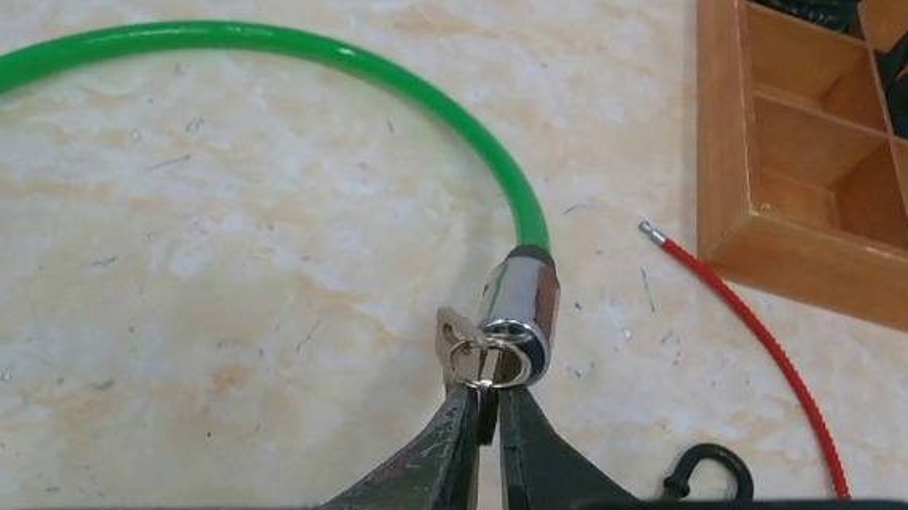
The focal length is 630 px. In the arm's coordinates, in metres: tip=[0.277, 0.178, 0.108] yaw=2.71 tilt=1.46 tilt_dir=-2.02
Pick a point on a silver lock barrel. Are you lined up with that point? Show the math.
Silver lock barrel: pixel (518, 308)
Where the gripper would land if lowered straight down: (494, 394)
Gap right in the image ≈ 0.004 m
Gap up in the image ≈ 0.020 m
Image right, in the arm's axes = (cos(yaw), sin(yaw)) = (cos(2.71), sin(2.71)) = (-0.908, 0.418)
Image up, in the arm's axes = (-sin(yaw), cos(yaw)) = (-0.418, -0.908)
Move = gap right × image right + gap up × image up = 0.004 × (-0.908, 0.418) + 0.020 × (-0.418, -0.908) = (-0.012, -0.016) m
New position = tip + move = (0.277, 0.178) + (-0.012, -0.016) = (0.265, 0.162) m
Distance to move = √((-0.012)² + (-0.016)²) = 0.02000 m
Lined up (within 0.02 m)? 0.02000 ≥ 0.02, so no
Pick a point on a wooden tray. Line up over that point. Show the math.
Wooden tray: pixel (787, 196)
Where the gripper would land if lowered straight down: (494, 394)
Gap right in the image ≈ 0.186 m
Gap up in the image ≈ 0.186 m
Image right, in the arm's axes = (cos(yaw), sin(yaw)) = (cos(2.71), sin(2.71)) = (-0.908, 0.418)
Image up, in the arm's axes = (-sin(yaw), cos(yaw)) = (-0.418, -0.908)
Move = gap right × image right + gap up × image up = 0.186 × (-0.908, 0.418) + 0.186 × (-0.418, -0.908) = (-0.247, -0.091) m
New position = tip + move = (0.277, 0.178) + (-0.247, -0.091) = (0.030, 0.087) m
Distance to move = √((-0.247)² + (-0.091)²) = 0.263 m
Already lined up (within 0.02 m)? 0.263 ≥ 0.02, so no
